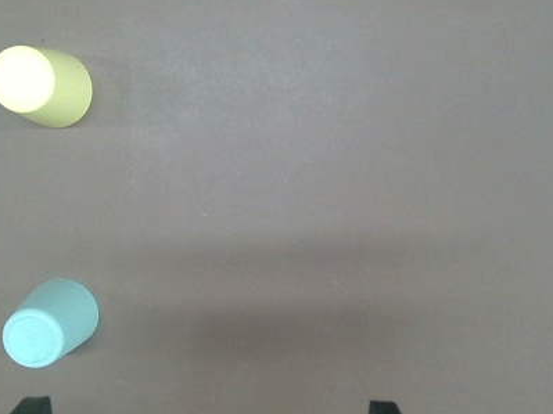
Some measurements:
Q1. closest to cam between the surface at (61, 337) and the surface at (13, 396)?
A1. surface at (61, 337)

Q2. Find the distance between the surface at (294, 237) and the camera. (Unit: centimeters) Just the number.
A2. 56.0

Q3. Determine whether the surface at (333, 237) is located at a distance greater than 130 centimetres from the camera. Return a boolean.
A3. False

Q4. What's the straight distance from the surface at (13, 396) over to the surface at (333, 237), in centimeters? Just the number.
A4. 38.7

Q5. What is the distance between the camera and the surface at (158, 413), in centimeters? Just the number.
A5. 57.3

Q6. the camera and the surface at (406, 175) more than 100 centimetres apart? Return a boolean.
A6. False

